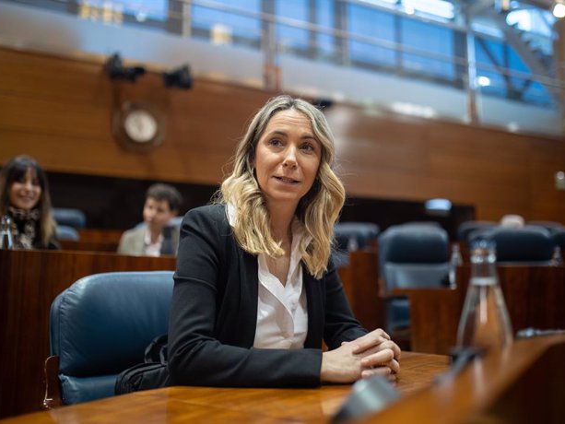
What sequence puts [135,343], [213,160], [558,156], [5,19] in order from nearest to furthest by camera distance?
[135,343], [5,19], [213,160], [558,156]

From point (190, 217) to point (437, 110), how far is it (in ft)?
24.1

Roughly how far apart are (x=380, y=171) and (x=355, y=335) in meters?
6.37

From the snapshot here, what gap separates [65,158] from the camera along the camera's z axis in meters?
5.93

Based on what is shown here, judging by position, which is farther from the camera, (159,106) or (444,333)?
(159,106)

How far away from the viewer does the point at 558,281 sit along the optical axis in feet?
9.13

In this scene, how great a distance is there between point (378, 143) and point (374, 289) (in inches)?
171

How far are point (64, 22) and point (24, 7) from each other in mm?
381

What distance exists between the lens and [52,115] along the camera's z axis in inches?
233

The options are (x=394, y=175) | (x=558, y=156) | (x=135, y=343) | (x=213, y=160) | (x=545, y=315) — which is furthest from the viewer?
(x=558, y=156)

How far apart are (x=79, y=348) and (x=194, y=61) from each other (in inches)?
219

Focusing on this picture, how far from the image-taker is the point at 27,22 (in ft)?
18.8

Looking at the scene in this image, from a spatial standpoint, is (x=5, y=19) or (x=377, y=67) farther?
(x=377, y=67)

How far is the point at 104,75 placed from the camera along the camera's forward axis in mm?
6131

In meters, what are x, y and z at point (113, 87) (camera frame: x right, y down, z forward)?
(-1.73, -1.28, 6.17)

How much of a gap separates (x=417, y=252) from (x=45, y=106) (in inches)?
152

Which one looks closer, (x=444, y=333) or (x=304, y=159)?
(x=304, y=159)

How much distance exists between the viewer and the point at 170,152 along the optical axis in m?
6.47

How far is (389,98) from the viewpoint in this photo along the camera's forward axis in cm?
798

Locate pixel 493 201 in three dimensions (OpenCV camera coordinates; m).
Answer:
(3.01, -0.15, 8.64)

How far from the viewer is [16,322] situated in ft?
7.86

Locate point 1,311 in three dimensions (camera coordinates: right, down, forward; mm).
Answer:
(-1114, 393, 2380)

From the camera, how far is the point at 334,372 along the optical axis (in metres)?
1.17
